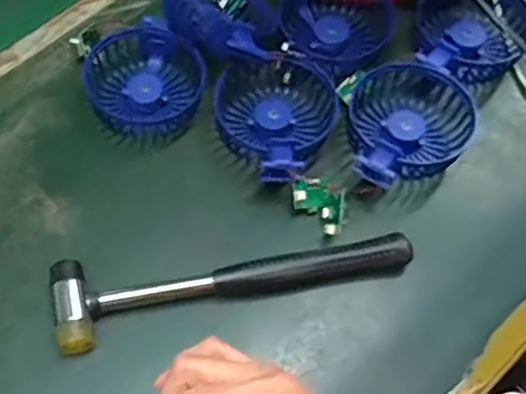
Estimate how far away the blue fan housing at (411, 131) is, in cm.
50.1
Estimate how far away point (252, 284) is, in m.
0.438
